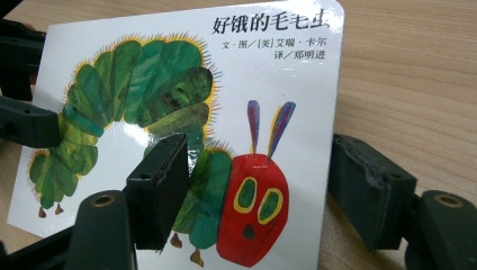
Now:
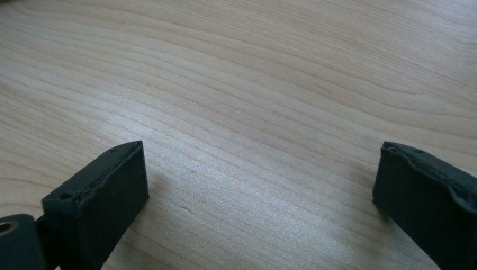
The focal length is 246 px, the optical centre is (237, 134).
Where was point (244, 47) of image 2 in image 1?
[463, 79]
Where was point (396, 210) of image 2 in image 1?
on the gripper
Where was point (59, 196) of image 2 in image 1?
on the gripper
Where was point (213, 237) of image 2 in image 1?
out of view
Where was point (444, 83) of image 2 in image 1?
out of view
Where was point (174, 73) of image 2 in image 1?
[380, 115]
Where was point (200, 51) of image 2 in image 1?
[404, 87]
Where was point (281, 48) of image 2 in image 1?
out of view
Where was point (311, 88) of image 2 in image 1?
out of view
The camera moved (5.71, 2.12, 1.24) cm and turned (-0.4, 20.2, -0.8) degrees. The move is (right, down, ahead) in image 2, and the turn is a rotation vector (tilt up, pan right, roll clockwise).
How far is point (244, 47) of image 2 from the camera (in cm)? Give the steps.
Match in image 1: (463, 79)
Lens distortion: small
Without the rotation = (463, 79) rotated by (0.4, -20.2, 0.8) degrees = (339, 91)
Shift in x = 339 - 244 = 95 px
Pixels from centre = 339 - 237 = 102 px
Depth = (focal length * move right - pixels from centre * move ahead) / shift = (246 * 5.71 - 102 * 1.24) / 95 = (1404.66 - 126.48) / 95 = 1278.18 / 95 = 13.5 cm
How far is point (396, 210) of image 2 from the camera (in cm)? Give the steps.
Match in image 1: it moves with the camera, so can't triangulate
Depth ≈ 7.2 cm
